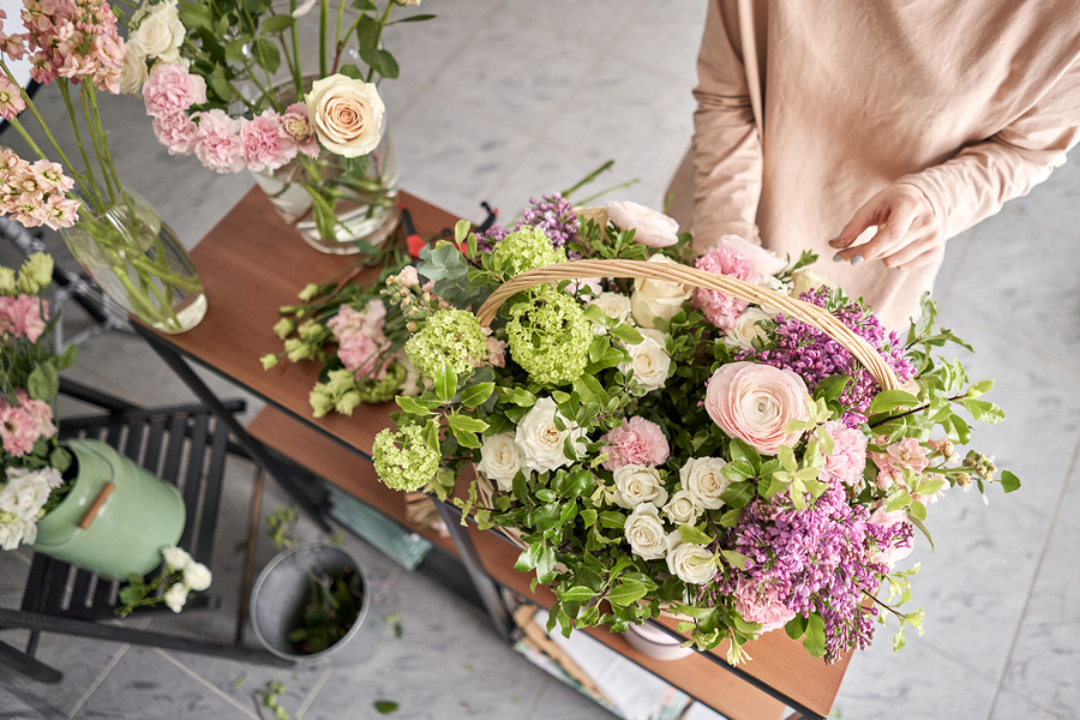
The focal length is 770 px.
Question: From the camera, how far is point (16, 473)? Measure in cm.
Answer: 89.3cm

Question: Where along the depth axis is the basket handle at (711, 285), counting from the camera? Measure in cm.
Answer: 57.2cm

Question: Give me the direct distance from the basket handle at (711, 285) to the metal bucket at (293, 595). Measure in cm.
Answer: 96.3cm

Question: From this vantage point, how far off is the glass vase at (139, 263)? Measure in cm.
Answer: 81.5cm

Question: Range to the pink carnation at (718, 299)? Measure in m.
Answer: 0.663m

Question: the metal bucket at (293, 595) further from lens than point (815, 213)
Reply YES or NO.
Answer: YES

